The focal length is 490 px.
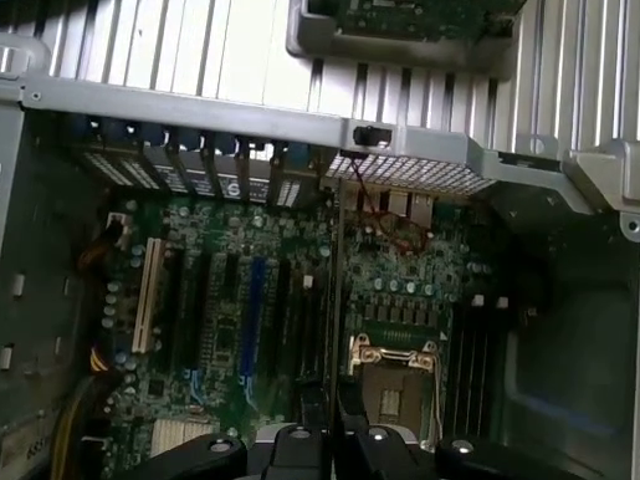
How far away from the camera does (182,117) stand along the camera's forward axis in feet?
0.781

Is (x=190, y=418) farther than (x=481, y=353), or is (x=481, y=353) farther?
(x=481, y=353)

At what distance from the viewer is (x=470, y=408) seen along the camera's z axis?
392mm

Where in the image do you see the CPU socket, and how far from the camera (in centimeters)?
[394,381], 38.6 centimeters

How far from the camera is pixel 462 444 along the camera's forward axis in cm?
10.5

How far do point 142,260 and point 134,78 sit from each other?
0.510 feet

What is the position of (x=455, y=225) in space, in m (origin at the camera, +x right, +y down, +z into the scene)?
(0.111, -0.012, 0.412)

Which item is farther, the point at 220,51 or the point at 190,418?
the point at 220,51

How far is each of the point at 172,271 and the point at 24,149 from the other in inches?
6.13

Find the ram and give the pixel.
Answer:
(336,312)

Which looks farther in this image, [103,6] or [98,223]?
[103,6]

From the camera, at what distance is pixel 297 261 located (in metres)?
0.390

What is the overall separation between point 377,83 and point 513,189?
0.172 metres

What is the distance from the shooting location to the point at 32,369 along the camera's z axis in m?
0.271

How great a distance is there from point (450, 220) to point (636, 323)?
17.1 cm

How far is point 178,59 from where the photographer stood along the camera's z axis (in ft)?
1.353

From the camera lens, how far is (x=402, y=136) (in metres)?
0.255

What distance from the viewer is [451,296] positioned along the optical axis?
396 millimetres

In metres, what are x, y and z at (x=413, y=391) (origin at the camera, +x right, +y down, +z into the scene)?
(0.073, 0.119, 0.387)
